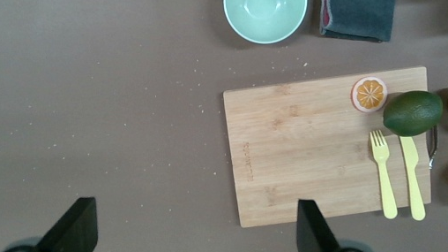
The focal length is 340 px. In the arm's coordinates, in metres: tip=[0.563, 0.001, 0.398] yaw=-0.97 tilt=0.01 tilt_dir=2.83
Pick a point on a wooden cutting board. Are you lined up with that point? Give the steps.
Wooden cutting board: at (300, 134)
Where the gripper would land: (216, 89)
Gap right in the picture ≈ 0.136 m
Gap up in the picture ≈ -0.075 m
Picture right, in the arm's axes = (cos(yaw), sin(yaw)) = (cos(-0.97), sin(-0.97)) = (0.565, -0.825)
Picture up, in the arm's axes = (-sin(yaw), cos(yaw)) = (0.825, 0.565)
Move = gap right * picture right + gap up * picture up = 0.136 * (0.565, -0.825) + (-0.075) * (0.825, 0.565) = (0.015, -0.155) m
Target = tip + move = (0.563, 0.001) + (0.015, -0.155) = (0.578, -0.154) m
Length of the move = sqrt(0.015^2 + (-0.155)^2) = 0.156 m
Lined up (within 0.02 m)? 0.156 >= 0.02, so no
